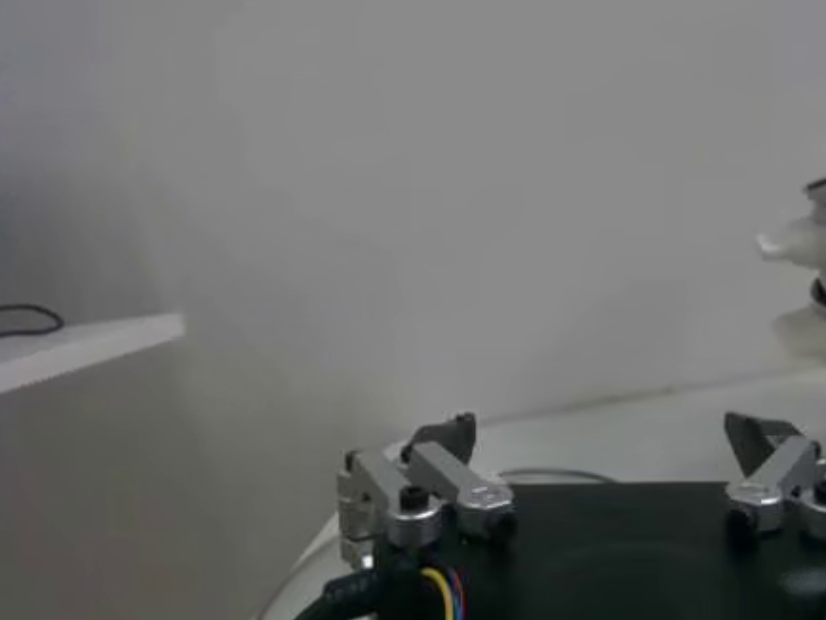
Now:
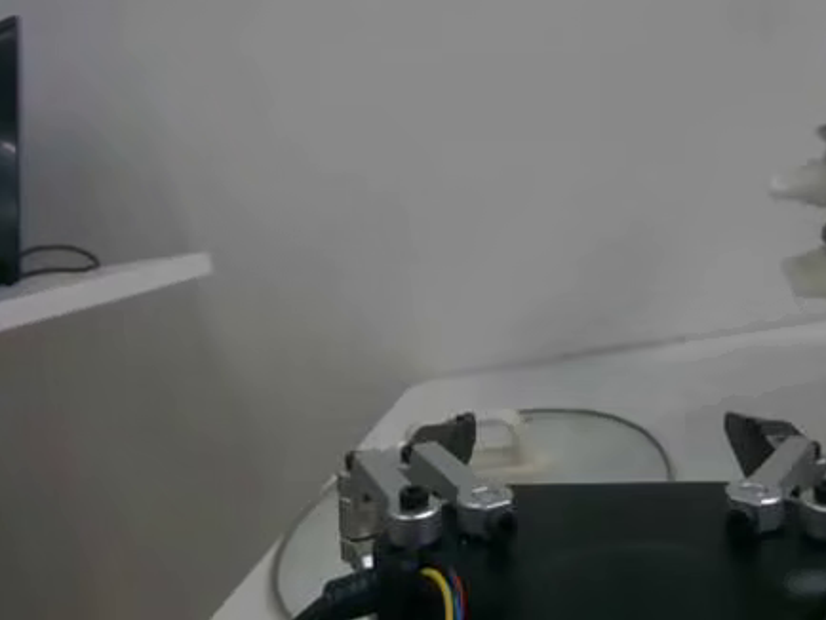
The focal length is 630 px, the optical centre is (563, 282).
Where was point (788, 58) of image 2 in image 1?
[766, 113]
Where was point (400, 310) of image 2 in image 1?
[380, 367]
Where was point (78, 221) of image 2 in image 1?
[44, 279]
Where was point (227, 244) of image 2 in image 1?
[200, 301]
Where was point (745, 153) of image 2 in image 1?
[726, 206]
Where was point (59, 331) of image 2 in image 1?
[18, 394]
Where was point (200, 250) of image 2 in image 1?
[173, 310]
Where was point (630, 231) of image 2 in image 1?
[614, 284]
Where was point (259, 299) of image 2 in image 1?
[233, 357]
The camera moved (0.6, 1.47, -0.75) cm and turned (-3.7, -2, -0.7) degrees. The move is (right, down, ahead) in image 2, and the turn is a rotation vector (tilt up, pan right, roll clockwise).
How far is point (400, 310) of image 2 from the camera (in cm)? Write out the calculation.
Match in image 1: (380, 367)
Lens distortion: small
Without the rotation = (380, 367) rotated by (3.7, 2, 0.7) degrees = (404, 323)
Parallax in y = 323 - 310 = 13 px
Pixels from centre = 323 - 282 = 41 px
Depth = (focal length * move down - pixels from centre * move ahead) / parallax = (630 * 1.47 - 41 * (-0.75)) / 13 = (926.1 - (-30.75)) / 13 = 956.85 / 13 = 73.6 cm
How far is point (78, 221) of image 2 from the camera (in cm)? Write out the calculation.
Match in image 1: (44, 279)
Lens distortion: small
Without the rotation = (44, 279) rotated by (3.7, 2, 0.7) degrees = (79, 233)
Parallax in y = 233 - 221 = 12 px
Pixels from centre = 233 - 282 = -49 px
Depth = (focal length * move down - pixels from centre * move ahead) / parallax = (630 * 1.47 - (-49) * (-0.75)) / 12 = (926.1 - 36.75) / 12 = 889.35 / 12 = 74.1 cm
